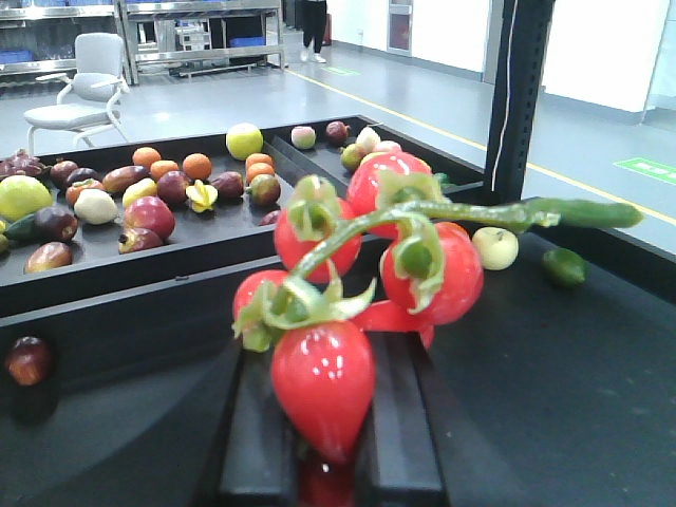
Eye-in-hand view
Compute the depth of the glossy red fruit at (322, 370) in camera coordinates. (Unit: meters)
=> The camera sees the glossy red fruit at (322, 370) at a depth of 0.089 meters.
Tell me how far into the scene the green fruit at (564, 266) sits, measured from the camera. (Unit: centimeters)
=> Along the camera's viewing axis, the green fruit at (564, 266) is 90.2 centimeters out.
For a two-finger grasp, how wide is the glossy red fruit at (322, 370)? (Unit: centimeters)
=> From the image, the width of the glossy red fruit at (322, 370) is estimated at 1.7 centimeters.
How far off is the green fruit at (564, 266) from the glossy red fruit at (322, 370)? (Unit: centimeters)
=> From the glossy red fruit at (322, 370) to the green fruit at (564, 266) it is 91.2 centimeters.
